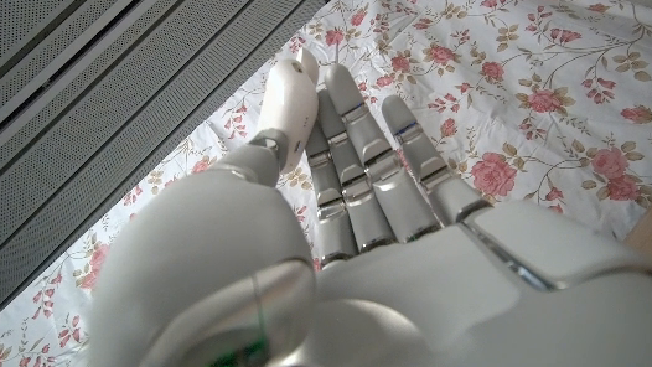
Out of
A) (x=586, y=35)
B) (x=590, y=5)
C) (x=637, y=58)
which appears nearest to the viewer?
(x=637, y=58)

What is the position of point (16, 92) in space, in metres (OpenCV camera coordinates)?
(-1.112, -0.304, 1.059)

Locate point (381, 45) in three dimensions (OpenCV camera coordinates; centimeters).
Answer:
(14.4, -33.0, 70.0)

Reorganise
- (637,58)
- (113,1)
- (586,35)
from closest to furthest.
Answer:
(637,58) → (586,35) → (113,1)

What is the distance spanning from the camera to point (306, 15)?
1605mm

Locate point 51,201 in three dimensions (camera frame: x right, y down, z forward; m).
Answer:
(-1.243, 0.073, 1.334)

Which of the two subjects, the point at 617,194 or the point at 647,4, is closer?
the point at 617,194

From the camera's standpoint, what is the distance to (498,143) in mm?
540

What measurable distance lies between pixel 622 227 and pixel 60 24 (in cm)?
165.7

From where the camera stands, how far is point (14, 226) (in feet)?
4.269

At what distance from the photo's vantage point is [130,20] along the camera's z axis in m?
1.135

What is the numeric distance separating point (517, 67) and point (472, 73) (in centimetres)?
9.5

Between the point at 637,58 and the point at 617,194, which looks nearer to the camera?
the point at 617,194

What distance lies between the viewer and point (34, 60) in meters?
1.036

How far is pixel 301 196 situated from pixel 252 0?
1173 millimetres

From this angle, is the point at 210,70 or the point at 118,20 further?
the point at 210,70

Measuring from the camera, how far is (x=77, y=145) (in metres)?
1.270

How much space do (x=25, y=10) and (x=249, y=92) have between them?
33.18 inches

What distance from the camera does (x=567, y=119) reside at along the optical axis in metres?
0.522

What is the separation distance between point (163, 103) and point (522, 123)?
1.476 meters

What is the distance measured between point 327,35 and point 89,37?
96.0 centimetres

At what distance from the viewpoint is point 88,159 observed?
1.328m

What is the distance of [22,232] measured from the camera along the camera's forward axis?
1.334 meters
